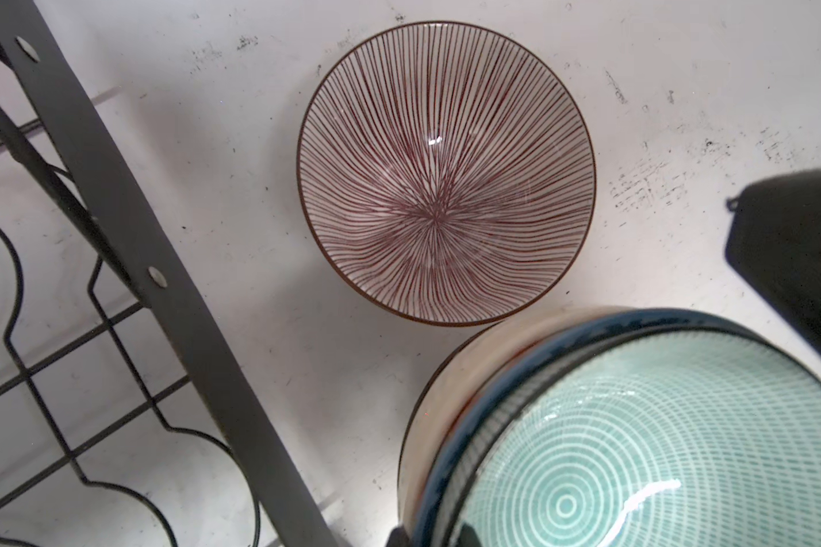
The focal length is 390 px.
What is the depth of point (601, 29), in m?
0.23
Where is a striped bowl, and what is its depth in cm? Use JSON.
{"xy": [445, 172], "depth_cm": 19.3}
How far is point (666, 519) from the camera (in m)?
0.12
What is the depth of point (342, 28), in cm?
21.3
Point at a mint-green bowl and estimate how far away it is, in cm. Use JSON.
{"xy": [657, 511], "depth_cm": 12.4}
